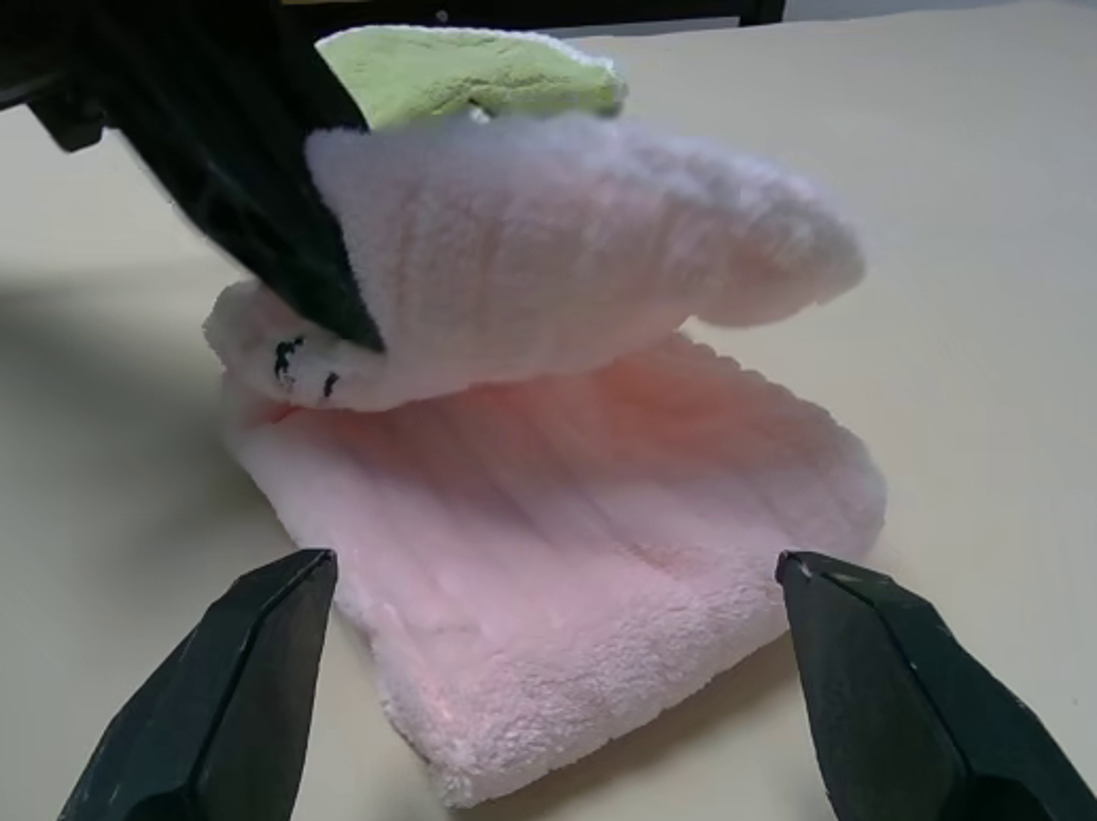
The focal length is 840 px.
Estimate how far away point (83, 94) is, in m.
0.162
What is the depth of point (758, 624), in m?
0.161
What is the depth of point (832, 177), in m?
0.453
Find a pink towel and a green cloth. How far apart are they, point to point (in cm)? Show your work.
Pink towel: at (559, 531), depth ≈ 18.2 cm
Green cloth: at (404, 73), depth ≈ 44.8 cm
Offset in the image plane ≈ 24.5 cm
Depth offset = 44.8 − 18.2 = 26.6 cm
Straight-line distance = √(offset in the image plane² + depth offset²) = √(24.5² + 26.6²) = 36.2 cm
